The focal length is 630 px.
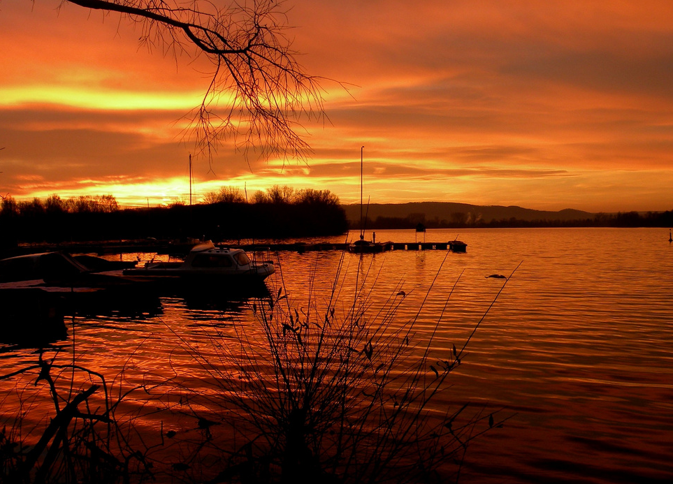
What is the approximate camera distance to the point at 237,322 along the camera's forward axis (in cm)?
2135

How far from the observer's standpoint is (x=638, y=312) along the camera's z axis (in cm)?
2185

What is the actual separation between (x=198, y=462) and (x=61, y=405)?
3.00 m

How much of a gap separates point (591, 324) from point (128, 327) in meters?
14.1

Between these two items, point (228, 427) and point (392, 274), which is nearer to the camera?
point (228, 427)

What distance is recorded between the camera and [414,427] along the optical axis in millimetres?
8269

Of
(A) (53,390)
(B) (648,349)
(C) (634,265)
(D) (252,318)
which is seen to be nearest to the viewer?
(A) (53,390)

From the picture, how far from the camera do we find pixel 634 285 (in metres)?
31.9

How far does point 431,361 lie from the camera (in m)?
12.8

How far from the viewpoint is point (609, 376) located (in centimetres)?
1223

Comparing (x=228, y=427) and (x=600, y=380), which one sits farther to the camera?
(x=600, y=380)

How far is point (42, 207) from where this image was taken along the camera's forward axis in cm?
6818

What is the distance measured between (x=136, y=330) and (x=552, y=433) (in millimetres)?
13337

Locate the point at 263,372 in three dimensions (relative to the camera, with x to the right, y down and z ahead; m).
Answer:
(-1.33, 2.37, 11.20)

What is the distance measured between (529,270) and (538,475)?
128ft

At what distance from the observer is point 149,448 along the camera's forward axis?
6.44 m

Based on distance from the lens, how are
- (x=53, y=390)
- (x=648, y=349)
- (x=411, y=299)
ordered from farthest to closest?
(x=411, y=299) → (x=648, y=349) → (x=53, y=390)

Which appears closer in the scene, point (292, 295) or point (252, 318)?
point (252, 318)

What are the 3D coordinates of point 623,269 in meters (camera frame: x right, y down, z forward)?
(18.67, 1.86, 42.42)

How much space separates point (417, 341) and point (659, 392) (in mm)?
5582

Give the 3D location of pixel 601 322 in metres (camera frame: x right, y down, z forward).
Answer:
(8.06, 2.47, 19.74)

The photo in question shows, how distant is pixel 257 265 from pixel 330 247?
160ft

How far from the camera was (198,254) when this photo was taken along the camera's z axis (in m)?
30.7
